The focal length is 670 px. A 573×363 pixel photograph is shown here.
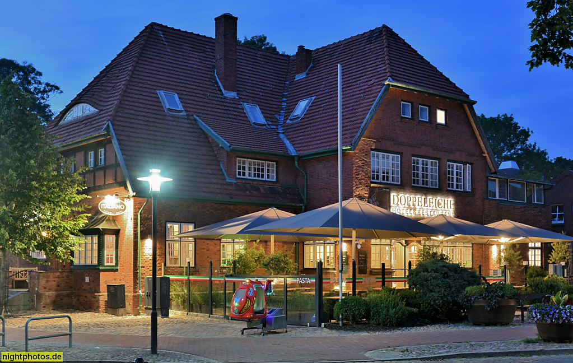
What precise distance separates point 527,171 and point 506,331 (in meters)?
58.4

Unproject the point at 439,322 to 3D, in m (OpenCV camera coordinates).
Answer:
(4.27, 3.92, 18.73)

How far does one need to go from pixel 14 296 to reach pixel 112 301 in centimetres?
373

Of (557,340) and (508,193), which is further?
(508,193)

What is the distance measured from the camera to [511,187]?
34156 mm

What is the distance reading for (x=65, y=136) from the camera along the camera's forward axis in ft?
90.6

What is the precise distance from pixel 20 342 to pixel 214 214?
11555 millimetres

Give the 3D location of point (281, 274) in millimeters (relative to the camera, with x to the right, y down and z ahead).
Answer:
(-151, 2796, 20172)

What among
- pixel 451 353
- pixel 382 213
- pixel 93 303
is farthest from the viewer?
pixel 93 303

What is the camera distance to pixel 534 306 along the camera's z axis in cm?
1467

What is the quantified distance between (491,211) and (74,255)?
18887 millimetres

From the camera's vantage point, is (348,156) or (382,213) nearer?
(382,213)

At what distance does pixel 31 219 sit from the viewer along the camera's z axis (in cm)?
2236

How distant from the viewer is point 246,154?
26859mm

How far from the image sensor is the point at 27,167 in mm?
21797

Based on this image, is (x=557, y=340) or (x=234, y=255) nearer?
(x=557, y=340)

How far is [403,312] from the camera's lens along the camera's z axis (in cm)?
1761

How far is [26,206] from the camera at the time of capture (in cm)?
2170

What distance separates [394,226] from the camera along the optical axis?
19.0m

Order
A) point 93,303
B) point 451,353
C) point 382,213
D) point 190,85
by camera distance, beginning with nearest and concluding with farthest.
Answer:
1. point 451,353
2. point 382,213
3. point 93,303
4. point 190,85

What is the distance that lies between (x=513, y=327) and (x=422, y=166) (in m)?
12.5

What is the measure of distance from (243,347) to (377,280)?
8.07 m

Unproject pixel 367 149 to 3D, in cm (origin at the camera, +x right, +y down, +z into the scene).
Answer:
(324, -126, 2683)
